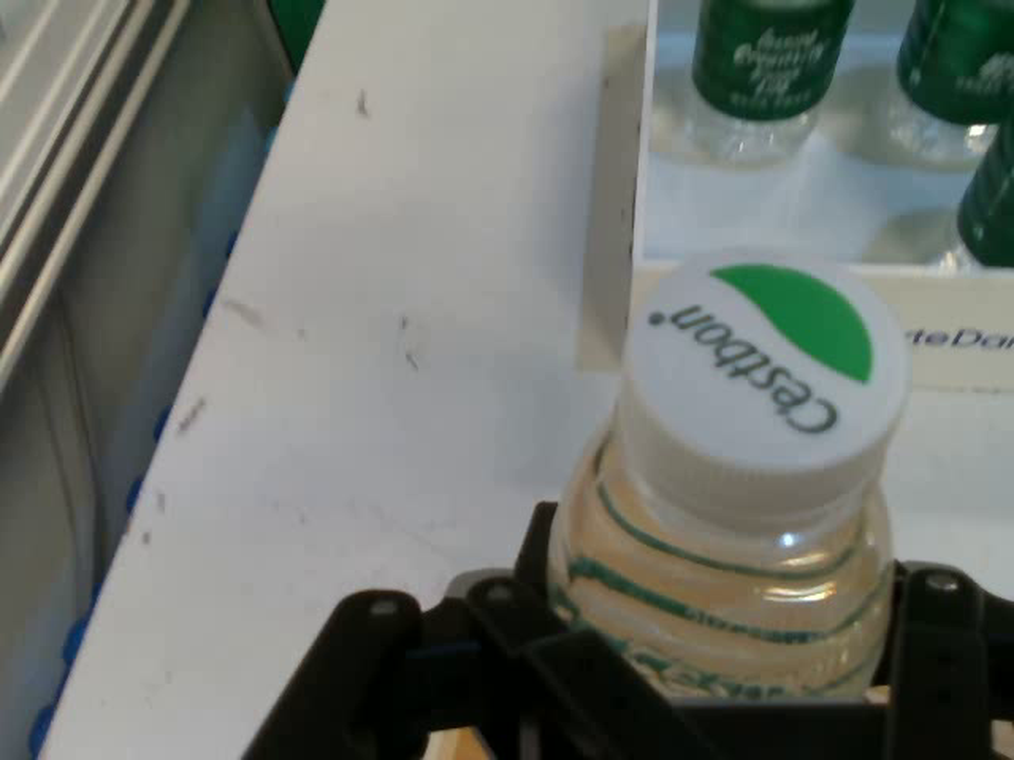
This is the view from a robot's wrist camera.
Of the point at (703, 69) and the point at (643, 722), the point at (703, 69) is lower.
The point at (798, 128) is 24mm above the table.
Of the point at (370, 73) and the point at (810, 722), the point at (810, 722) is higher.
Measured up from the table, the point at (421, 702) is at 228mm.
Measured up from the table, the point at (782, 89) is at 54mm.
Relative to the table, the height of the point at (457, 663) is 231mm.
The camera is 361mm above the table.
